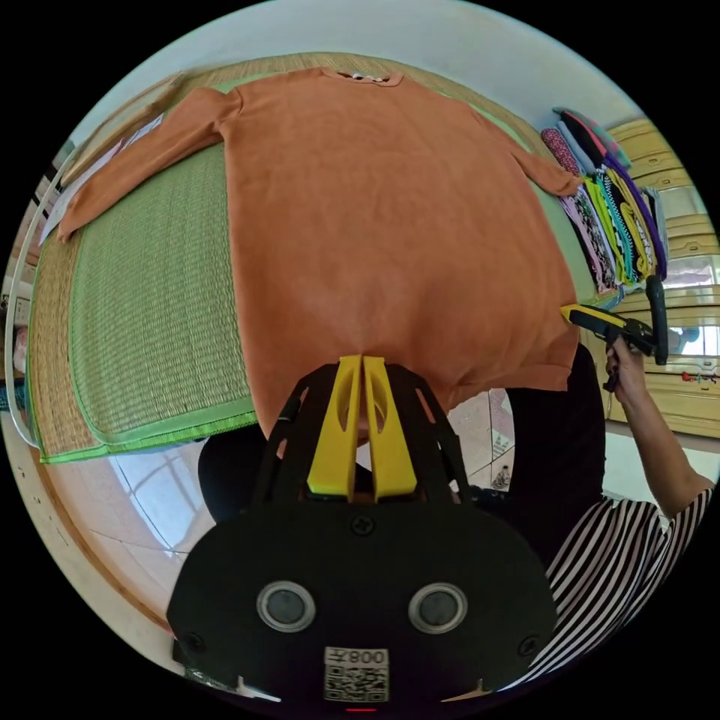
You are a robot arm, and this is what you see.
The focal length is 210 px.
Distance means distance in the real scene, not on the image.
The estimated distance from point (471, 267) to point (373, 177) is 203 millimeters.
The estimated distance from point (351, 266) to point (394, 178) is 187 millimeters.
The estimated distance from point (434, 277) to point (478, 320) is 90 millimeters.
